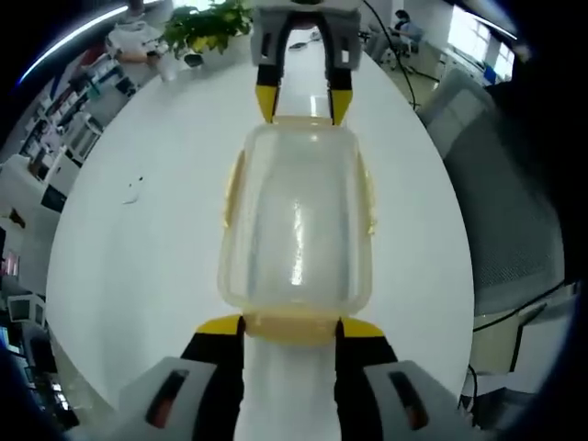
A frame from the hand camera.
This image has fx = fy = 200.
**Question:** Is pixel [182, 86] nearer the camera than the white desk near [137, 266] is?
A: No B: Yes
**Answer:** A

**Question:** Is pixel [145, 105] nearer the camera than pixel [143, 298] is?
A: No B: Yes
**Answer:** A

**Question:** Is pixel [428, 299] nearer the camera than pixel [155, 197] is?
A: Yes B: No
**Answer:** A

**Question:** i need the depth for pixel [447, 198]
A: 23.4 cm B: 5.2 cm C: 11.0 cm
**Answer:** A

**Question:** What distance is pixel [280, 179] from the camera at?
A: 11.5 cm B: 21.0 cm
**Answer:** B

